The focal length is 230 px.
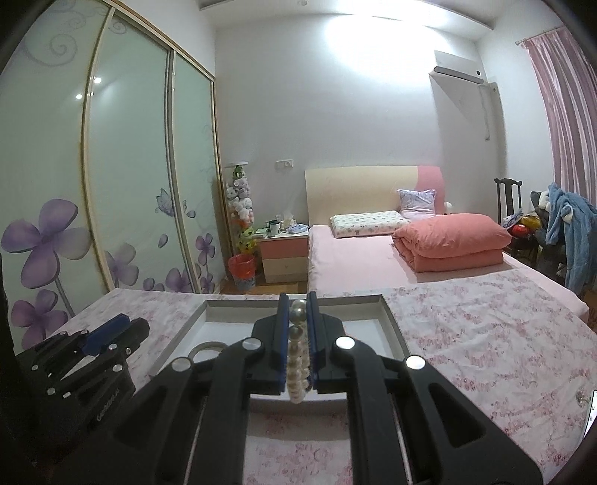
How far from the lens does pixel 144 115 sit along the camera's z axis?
1068mm

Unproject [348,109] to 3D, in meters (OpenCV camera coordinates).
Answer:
(0.529, -1.395, 2.049)

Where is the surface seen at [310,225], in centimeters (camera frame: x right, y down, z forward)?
(13.1, -18.2, 231.4)

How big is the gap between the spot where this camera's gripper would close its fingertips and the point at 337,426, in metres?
0.17

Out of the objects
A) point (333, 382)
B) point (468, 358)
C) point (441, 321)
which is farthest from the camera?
point (441, 321)

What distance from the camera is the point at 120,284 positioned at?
922mm

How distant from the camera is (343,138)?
7.013ft

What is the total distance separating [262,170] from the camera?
227.4 cm

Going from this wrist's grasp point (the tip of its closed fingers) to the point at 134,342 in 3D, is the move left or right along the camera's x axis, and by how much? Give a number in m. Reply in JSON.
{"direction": "left", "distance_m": 0.127}

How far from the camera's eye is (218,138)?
2200 mm

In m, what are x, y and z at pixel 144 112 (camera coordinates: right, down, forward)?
(-0.997, -0.856, 1.061)

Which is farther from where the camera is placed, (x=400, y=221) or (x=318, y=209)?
(x=318, y=209)

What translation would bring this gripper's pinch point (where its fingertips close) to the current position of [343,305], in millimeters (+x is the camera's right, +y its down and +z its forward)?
(80, 72, 257)

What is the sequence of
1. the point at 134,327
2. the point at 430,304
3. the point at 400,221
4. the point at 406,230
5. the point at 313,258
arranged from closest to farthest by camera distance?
the point at 134,327, the point at 430,304, the point at 406,230, the point at 313,258, the point at 400,221

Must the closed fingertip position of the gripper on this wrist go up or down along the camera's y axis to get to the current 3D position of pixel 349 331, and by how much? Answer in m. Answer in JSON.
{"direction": "down", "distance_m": 0.103}

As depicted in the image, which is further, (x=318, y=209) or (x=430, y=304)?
(x=318, y=209)

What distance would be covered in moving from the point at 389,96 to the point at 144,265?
2698 millimetres

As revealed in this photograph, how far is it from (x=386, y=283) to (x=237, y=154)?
1951mm

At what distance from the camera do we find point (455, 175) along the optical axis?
6.909ft

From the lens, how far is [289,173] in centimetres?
226.7

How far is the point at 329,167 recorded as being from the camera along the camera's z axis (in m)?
2.22

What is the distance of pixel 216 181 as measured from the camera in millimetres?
2211

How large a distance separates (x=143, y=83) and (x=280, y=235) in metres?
1.72

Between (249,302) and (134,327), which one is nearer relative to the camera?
(134,327)

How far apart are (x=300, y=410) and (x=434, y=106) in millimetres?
2908

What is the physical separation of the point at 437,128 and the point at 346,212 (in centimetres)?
149.1

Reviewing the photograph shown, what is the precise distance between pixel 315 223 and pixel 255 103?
4.783 feet
